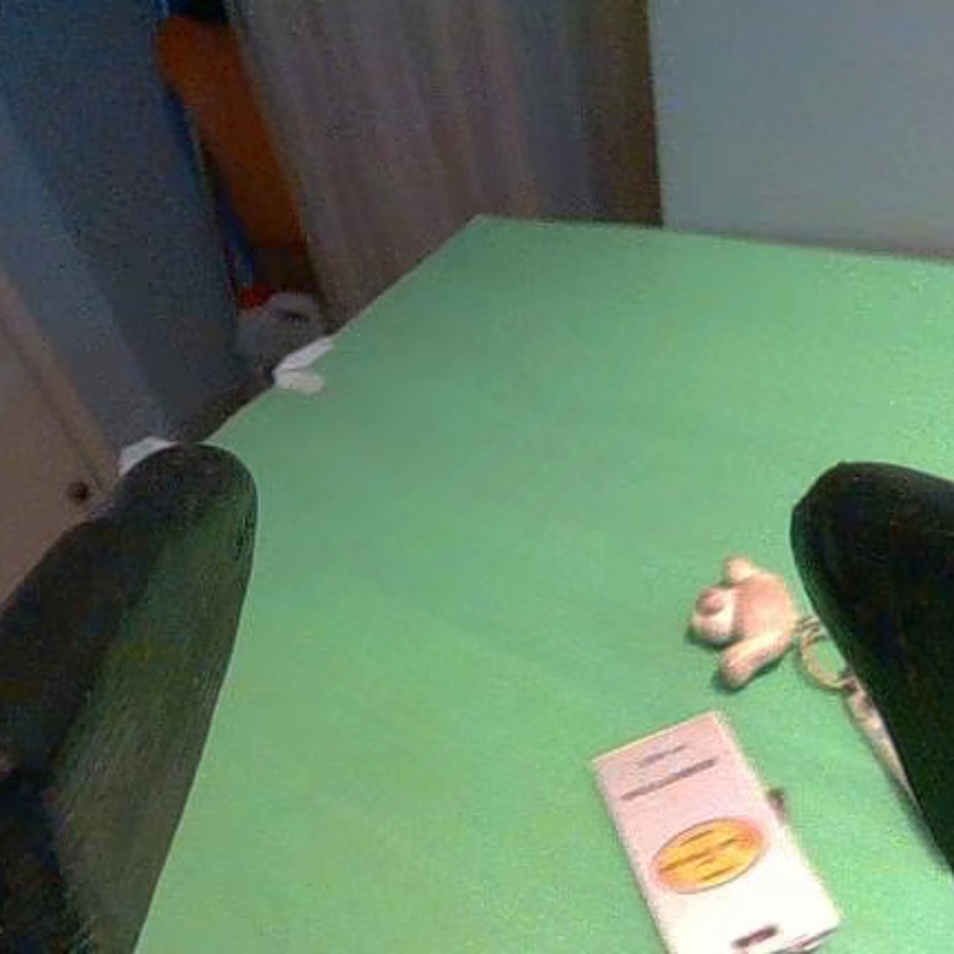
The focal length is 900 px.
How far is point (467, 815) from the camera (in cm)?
34.2
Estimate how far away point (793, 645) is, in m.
0.368
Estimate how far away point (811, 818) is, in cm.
31.5
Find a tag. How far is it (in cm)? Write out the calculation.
Location: (727, 882)
Edge pixels: (639, 886), (777, 817)
Size in pixels = sqrt((777 - 639)^2 + (886 - 817)^2) = 154 px
Physical size: about 5.4 cm
Distance = focal length * physical size / size in pixels = 900 * 5.4 / 154 = 31.6 cm
